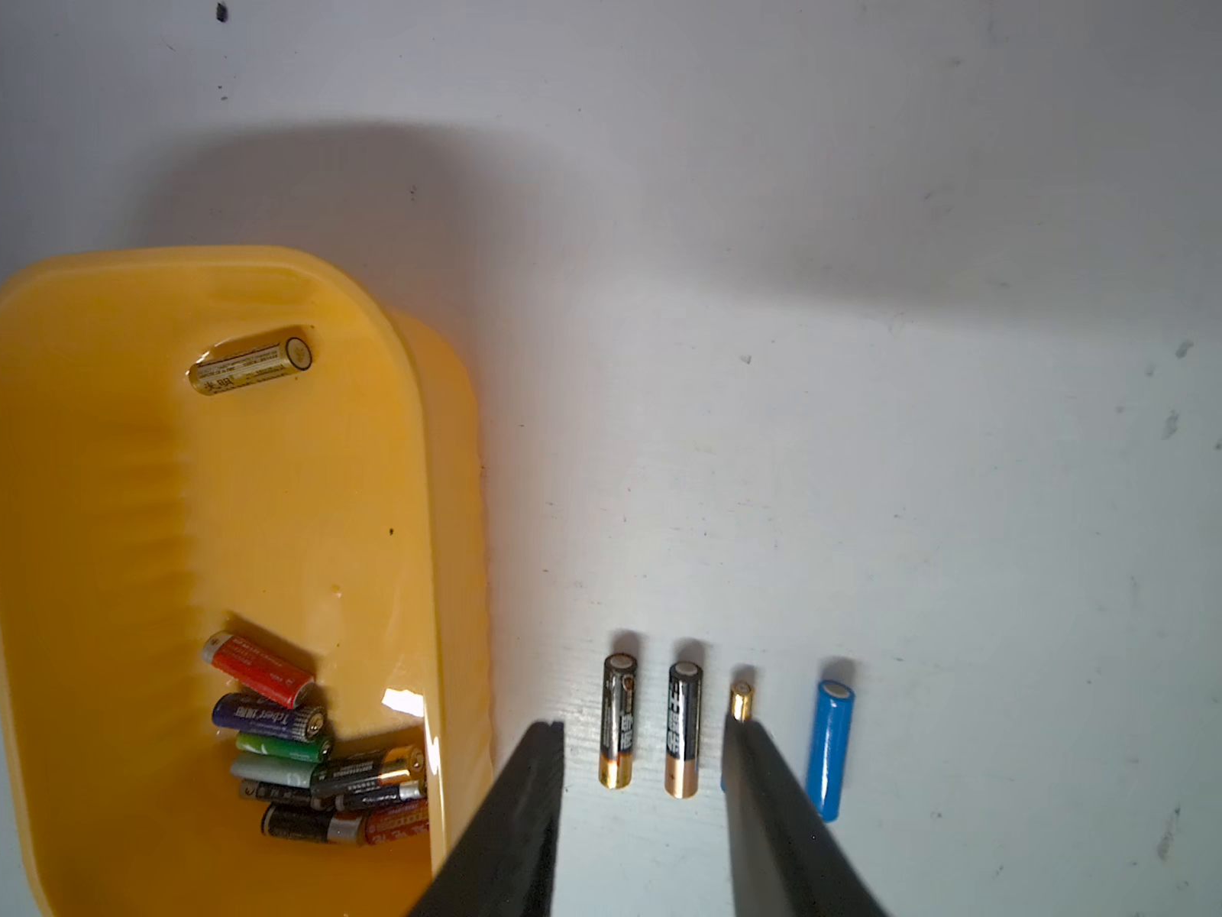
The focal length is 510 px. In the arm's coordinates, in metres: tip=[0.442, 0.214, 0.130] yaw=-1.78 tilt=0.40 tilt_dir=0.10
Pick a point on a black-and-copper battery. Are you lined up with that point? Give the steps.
Black-and-copper battery: pixel (619, 673)
Going straight down, the gripper lands at: (673, 565)
Error right in the image ~ -0.021 m
Error up in the image ~ -0.038 m
Image right, in the arm's axes = (cos(yaw), sin(yaw)) = (cos(-1.78), sin(-1.78)) = (-0.208, -0.978)
Image up, in the arm's axes = (-sin(yaw), cos(yaw)) = (0.978, -0.208)
Move = error right * image right + error up * image up = -0.021 * (-0.208, -0.978) + (-0.038) * (0.978, -0.208) = (-0.033, 0.028) m
New position = tip + move = (0.442, 0.214) + (-0.033, 0.028) = (0.409, 0.242) m
Distance to move = sqrt((-0.033)**2 + 0.028**2) = 0.043 m
Lined up (within 0.02 m)? 0.043 >= 0.02, so no
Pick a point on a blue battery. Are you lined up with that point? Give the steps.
Blue battery: pixel (832, 695)
Going straight down, the gripper lands at: (673, 565)
Error right in the image ~ 0.061 m
Error up in the image ~ -0.042 m
Image right, in the arm's axes = (cos(yaw), sin(yaw)) = (cos(-1.78), sin(-1.78)) = (-0.208, -0.978)
Image up, in the arm's axes = (-sin(yaw), cos(yaw)) = (0.978, -0.208)
Move = error right * image right + error up * image up = 0.061 * (-0.208, -0.978) + (-0.042) * (0.978, -0.208) = (-0.054, -0.051) m
New position = tip + move = (0.442, 0.214) + (-0.054, -0.051) = (0.388, 0.163) m
Distance to move = sqrt((-0.054)**2 + (-0.051)**2) = 0.074 m
Lined up (within 0.02 m)? 0.074 >= 0.02, so no
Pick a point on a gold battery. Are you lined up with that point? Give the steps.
Gold battery: pixel (221, 374)
Going straight down, the gripper lands at: (673, 565)
Error right in the image ~ -0.186 m
Error up in the image ~ 0.072 m
Image right, in the arm's axes = (cos(yaw), sin(yaw)) = (cos(-1.78), sin(-1.78)) = (-0.208, -0.978)
Image up, in the arm's axes = (-sin(yaw), cos(yaw)) = (0.978, -0.208)
Move = error right * image right + error up * image up = -0.186 * (-0.208, -0.978) + 0.072 * (0.978, -0.208) = (0.109, 0.167) m
New position = tip + move = (0.442, 0.214) + (0.109, 0.167) = (0.551, 0.381) m
Distance to move = sqrt(0.109**2 + 0.167**2) = 0.199 m
Lined up (within 0.02 m)? 0.199 >= 0.02, so no
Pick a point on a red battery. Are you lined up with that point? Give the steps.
Red battery: pixel (232, 654)
Going straight down, the gripper lands at: (673, 565)
Error right in the image ~ -0.192 m
Error up in the image ~ -0.042 m
Image right, in the arm's axes = (cos(yaw), sin(yaw)) = (cos(-1.78), sin(-1.78)) = (-0.208, -0.978)
Image up, in the arm's axes = (-sin(yaw), cos(yaw)) = (0.978, -0.208)
Move = error right * image right + error up * image up = -0.192 * (-0.208, -0.978) + (-0.042) * (0.978, -0.208) = (-0.001, 0.197) m
New position = tip + move = (0.442, 0.214) + (-0.001, 0.197) = (0.441, 0.411) m
Distance to move = sqrt((-0.001)**2 + 0.197**2) = 0.197 m
Lined up (within 0.02 m)? 0.197 >= 0.02, so no
